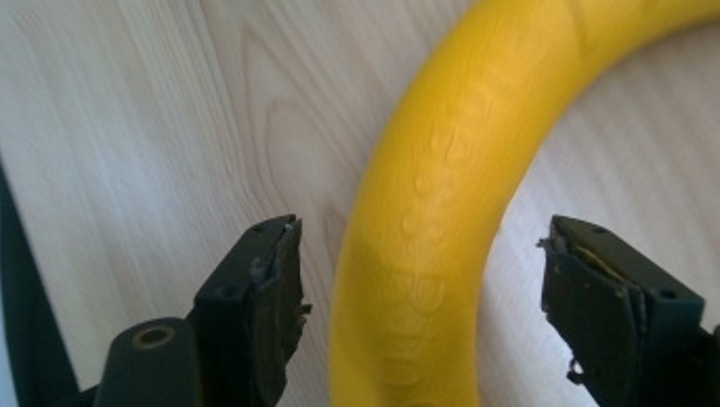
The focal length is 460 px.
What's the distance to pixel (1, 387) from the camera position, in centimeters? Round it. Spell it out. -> eighteen centimetres
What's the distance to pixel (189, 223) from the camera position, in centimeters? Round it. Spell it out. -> sixteen centimetres
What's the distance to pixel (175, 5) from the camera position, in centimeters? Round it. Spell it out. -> seventeen centimetres
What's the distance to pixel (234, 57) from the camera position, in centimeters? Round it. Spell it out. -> seventeen centimetres
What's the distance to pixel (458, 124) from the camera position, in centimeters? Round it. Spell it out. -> eleven centimetres
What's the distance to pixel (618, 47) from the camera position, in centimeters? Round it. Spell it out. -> twelve centimetres
